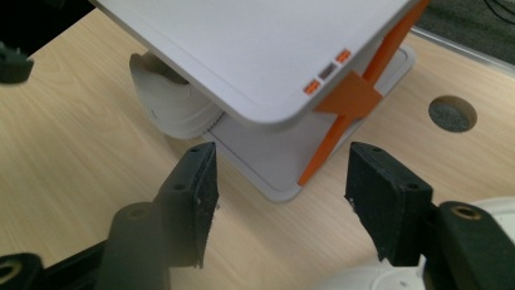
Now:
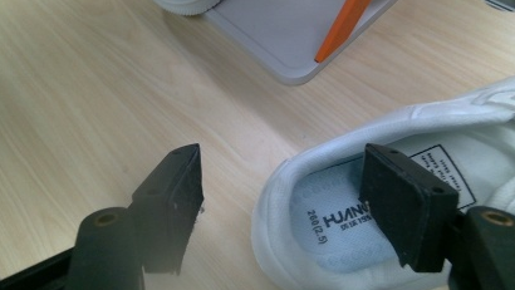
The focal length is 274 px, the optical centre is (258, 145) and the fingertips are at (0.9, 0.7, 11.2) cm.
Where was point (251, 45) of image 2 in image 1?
[243, 167]
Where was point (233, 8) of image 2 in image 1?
[224, 130]
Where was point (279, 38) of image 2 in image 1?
[266, 160]
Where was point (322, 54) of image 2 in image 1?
[304, 178]
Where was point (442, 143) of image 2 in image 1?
out of view
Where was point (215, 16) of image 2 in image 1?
[210, 138]
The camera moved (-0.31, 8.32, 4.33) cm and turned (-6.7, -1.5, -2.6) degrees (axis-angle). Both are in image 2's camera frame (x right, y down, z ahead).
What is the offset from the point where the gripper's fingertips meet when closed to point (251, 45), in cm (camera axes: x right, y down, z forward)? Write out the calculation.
Same point in image 1: (243, 167)
Lens distortion: small
Without the rotation = (243, 167) rotated by (6.7, 1.5, 2.6) degrees = (250, 134)
Disparity in y = 134 - 45 = 89 px
Pixels from centre = 134 - 145 = -11 px
Depth = (focal length · move down - pixels from centre · move ahead) / disparity = (274 · 8.32 - (-11) · 4.33) / 89 = (2279.68 - (-47.63)) / 89 = 2327.31 / 89 = 26.1 cm
Right of the camera = (x - centre x) · depth / focal length = (251 - 258) · 26.1 / 274 = -0.7 cm
Down from the camera = (y - centre y) · depth / focal length = (45 - 145) · 26.1 / 274 = -9.5 cm
From the fingertips = (right, down, depth) - fingertips = (-0.7, -9.5, 26.1) - (0.9, 0.7, 11.2) = (-1.6, -10.2, 14.9) cm
Is that point where the fingertips would close? no
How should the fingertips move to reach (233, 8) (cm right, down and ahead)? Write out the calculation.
Same point in image 1: (224, 130)
Lens distortion: small
Without the rotation = (224, 130) rotated by (6.7, 1.5, 2.6) degrees = (232, 96)
Disparity in y = 96 - 8 = 88 px
Pixels from centre = 96 - 145 = -49 px
Depth = (focal length · move down - pixels from centre · move ahead) / disparity = (274 · 8.32 - (-49) · 4.33) / 88 = (2279.68 - (-212.17)) / 88 = 2491.85 / 88 = 28.3 cm
Right of the camera ≈ -2.6 cm
Down from the camera ≈ -14.3 cm
From the fingertips = (right, down, depth) - fingertips = (-2.6, -14.3, 28.3) - (0.9, 0.7, 11.2) = (-3.5, -15.0, 17.1) cm
Is that point where the fingertips would close? no
